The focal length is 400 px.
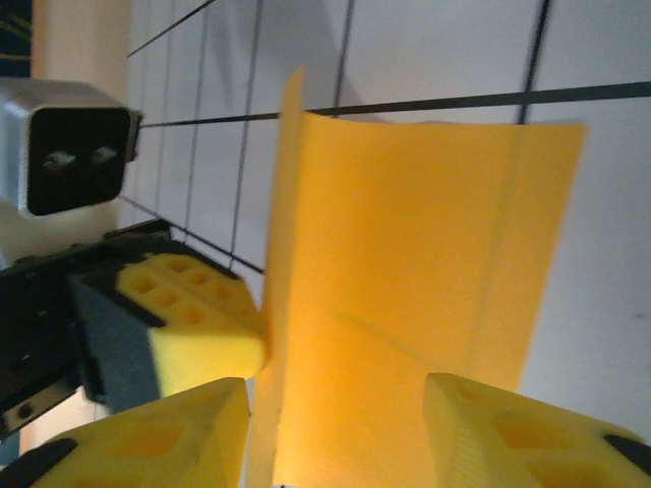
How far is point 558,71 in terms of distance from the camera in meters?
0.123

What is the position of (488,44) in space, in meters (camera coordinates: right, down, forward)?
(0.058, -0.072, 0.141)

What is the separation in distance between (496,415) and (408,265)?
101 millimetres

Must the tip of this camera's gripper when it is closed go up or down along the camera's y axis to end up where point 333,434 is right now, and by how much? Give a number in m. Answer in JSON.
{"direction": "down", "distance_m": 0.061}

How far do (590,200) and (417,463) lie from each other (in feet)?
0.390

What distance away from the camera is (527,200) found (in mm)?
130

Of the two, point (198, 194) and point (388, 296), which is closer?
point (388, 296)

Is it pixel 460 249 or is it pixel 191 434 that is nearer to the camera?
pixel 191 434

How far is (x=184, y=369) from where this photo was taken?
0.136 m

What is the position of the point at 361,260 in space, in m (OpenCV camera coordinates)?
(0.017, 0.006, 0.191)

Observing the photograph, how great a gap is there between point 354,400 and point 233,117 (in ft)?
0.719

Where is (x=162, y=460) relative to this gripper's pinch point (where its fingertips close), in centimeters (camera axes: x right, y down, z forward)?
(-2.6, -0.3, -3.4)

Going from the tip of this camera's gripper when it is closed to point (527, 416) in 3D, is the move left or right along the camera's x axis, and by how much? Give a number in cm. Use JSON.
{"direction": "right", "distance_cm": 3.3}

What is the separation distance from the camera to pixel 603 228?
11.3cm

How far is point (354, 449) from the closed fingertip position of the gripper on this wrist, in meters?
0.118

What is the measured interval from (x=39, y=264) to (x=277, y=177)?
137 mm

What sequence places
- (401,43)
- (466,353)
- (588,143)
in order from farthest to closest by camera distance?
(401,43), (466,353), (588,143)

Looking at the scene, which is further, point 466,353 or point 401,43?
point 401,43

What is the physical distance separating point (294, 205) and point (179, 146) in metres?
0.216

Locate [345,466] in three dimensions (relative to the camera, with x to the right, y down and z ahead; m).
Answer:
(0.010, 0.108, 0.198)

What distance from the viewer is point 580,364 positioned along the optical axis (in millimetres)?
117

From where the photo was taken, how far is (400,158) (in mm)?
173

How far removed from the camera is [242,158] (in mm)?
288

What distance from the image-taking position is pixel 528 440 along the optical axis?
0.072 meters

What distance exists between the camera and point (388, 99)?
0.178 meters

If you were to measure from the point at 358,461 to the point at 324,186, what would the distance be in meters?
0.137

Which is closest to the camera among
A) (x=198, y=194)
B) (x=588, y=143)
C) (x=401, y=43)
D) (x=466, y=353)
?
(x=588, y=143)
